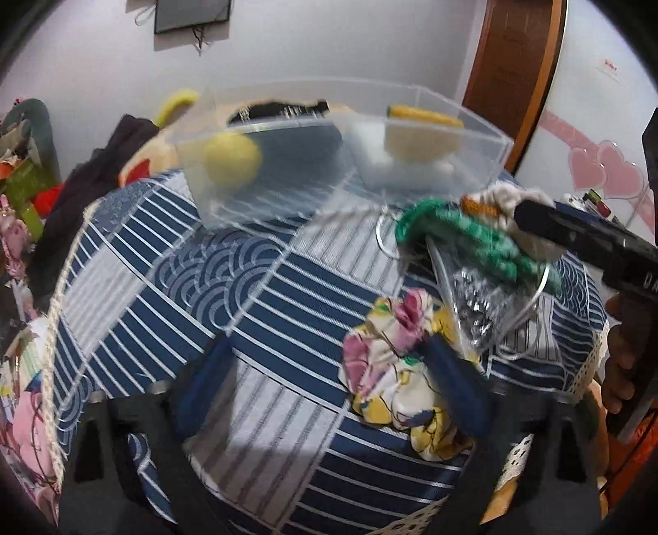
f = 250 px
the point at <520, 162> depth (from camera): 944 mm
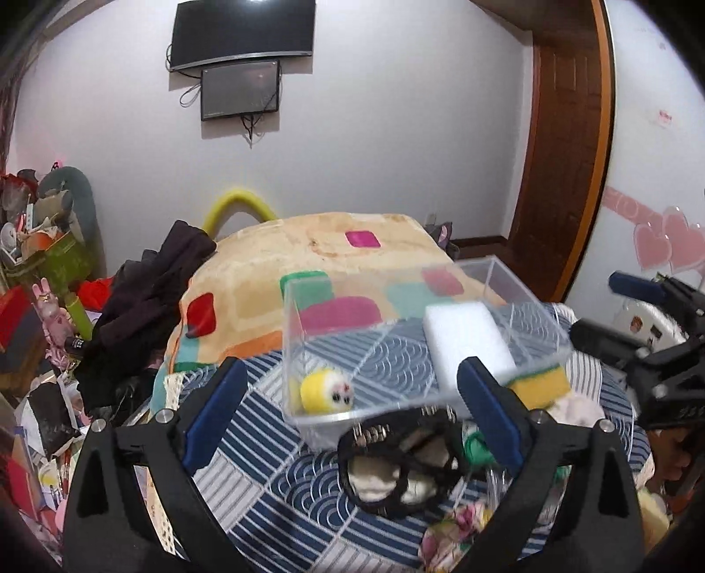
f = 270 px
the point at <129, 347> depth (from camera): 457 mm
